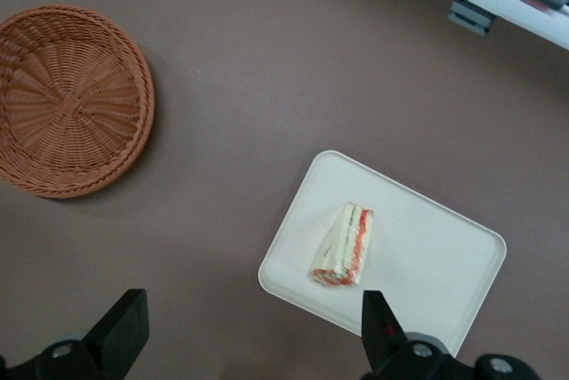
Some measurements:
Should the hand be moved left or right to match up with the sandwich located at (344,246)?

Right.

